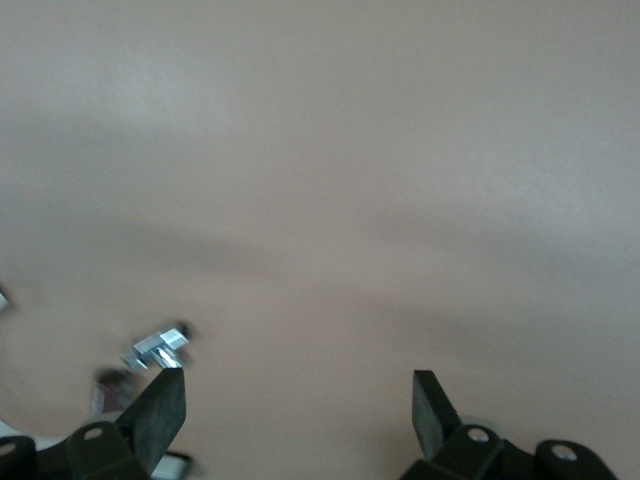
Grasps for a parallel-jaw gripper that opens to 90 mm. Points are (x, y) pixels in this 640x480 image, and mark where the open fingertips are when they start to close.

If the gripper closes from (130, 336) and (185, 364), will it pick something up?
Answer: Yes

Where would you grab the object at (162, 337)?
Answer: [[144, 325], [171, 373]]

